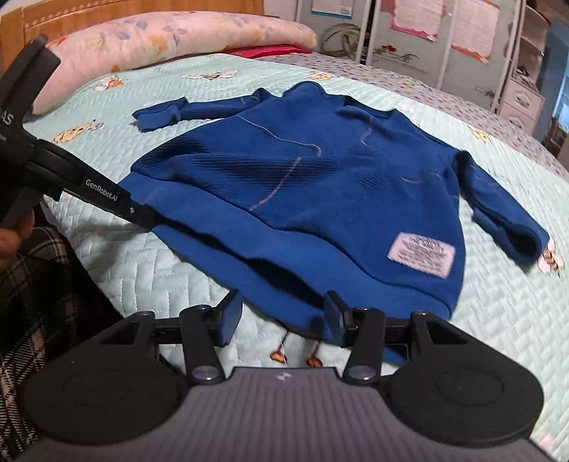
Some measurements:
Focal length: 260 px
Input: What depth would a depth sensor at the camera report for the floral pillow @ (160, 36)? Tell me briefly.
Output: 69.3 centimetres from the camera.
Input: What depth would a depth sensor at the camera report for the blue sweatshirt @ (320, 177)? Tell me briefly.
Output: 27.8 centimetres from the camera.
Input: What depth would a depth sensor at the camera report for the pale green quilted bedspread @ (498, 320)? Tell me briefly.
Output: 18.0 centimetres from the camera.
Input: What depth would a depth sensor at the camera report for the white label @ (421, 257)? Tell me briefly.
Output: 21.0 centimetres from the camera.
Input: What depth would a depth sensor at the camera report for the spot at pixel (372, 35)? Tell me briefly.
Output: 183.2 centimetres from the camera.
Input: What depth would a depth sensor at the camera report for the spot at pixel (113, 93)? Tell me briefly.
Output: 56.4 centimetres from the camera.
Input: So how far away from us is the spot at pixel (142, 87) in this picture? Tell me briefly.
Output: Roughly 60.3 centimetres from the viewpoint.
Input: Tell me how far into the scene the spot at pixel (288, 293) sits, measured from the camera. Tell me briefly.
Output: Maybe 18.8 centimetres.
